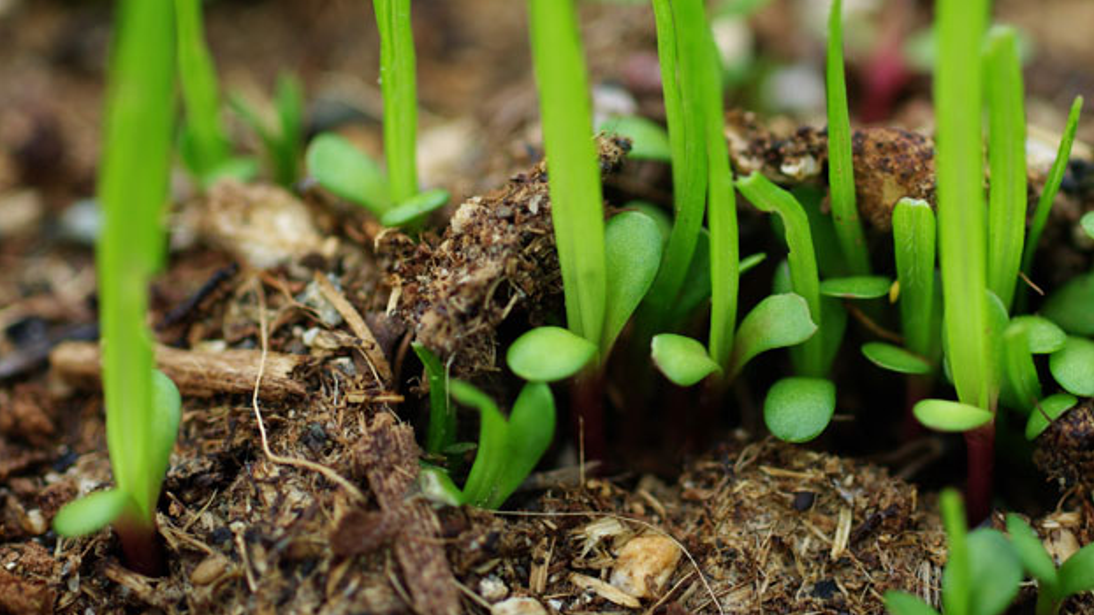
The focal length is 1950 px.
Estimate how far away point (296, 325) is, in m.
0.130
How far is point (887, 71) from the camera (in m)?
0.162
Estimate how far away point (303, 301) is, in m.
0.131
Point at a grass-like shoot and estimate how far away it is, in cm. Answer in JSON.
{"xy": [138, 213], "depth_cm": 10.3}
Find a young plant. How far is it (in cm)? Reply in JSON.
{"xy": [964, 41], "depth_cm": 10.4}
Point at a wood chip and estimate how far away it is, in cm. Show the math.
Location: (194, 369)
Edges: (48, 357), (303, 387)
Size in pixels = √((303 − 48)² + (387 − 357)²) = 257 px
True size ≈ 1.7 cm
Depth = focal length × true size / size in pixels = 1950 × 1.7 / 257 = 12.9 cm
